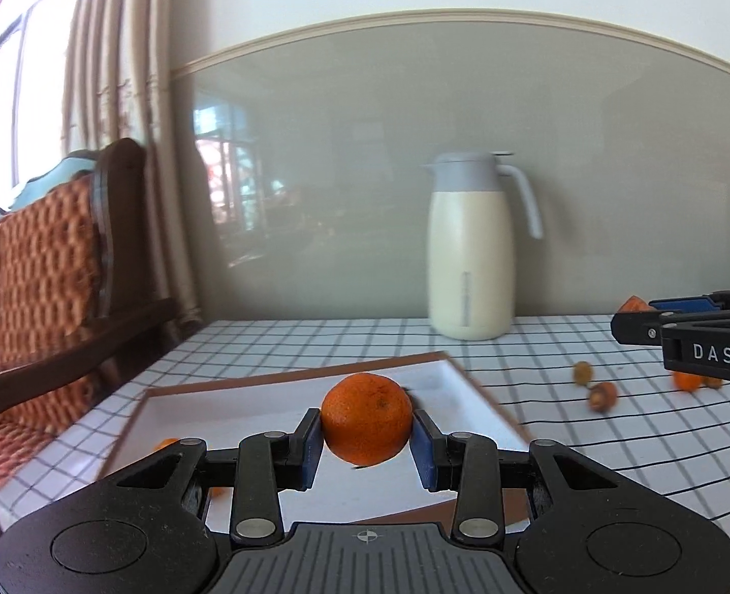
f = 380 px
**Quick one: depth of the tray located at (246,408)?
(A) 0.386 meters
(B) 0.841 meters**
(A)

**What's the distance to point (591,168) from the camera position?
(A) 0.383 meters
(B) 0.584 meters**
(B)

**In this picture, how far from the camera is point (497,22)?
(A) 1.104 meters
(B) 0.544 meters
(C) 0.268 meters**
(B)

